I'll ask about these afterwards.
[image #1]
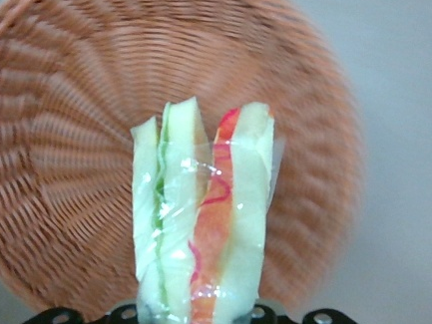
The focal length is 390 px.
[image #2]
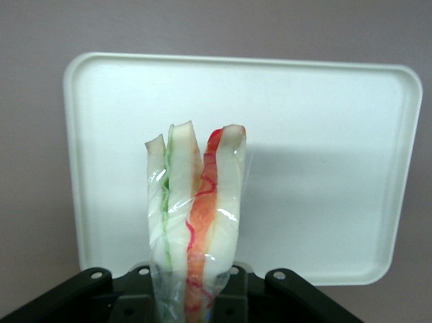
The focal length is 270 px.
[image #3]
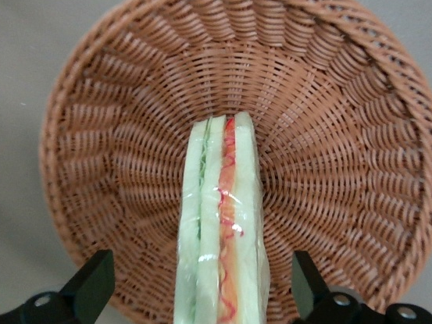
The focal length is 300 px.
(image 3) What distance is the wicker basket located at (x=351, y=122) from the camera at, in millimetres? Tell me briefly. About 233 millimetres from the camera.
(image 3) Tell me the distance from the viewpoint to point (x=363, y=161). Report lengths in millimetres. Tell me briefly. 240 millimetres, roughly.
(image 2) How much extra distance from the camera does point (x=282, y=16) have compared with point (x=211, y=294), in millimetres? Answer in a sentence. The gap is 182 millimetres.
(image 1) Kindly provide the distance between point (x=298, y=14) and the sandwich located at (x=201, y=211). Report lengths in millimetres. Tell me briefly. Roughly 182 millimetres.
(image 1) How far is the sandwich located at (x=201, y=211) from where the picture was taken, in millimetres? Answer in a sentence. Its depth is about 116 millimetres.
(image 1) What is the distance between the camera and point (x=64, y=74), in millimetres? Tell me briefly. 312 millimetres or so.
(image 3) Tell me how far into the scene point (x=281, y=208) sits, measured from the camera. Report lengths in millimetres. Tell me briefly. 262 millimetres.
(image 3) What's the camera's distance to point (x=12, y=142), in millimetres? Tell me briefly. Somewhere near 301 millimetres.
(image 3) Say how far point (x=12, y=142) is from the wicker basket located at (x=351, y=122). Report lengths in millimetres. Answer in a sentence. My estimate is 311 millimetres.
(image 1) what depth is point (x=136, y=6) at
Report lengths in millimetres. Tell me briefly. Close to 287 millimetres.
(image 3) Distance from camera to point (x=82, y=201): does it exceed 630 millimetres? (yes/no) No.
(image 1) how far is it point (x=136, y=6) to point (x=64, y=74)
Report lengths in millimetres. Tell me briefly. About 80 millimetres, straight-line.
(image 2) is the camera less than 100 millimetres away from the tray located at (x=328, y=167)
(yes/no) No.
